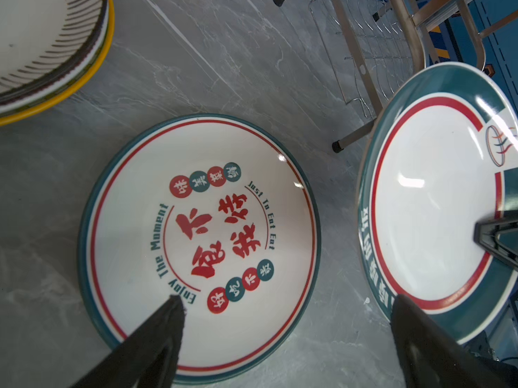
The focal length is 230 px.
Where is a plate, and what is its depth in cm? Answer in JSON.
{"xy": [201, 218], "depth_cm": 20.1}
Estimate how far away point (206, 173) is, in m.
0.213
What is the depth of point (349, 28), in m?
0.293
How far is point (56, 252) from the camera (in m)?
0.156
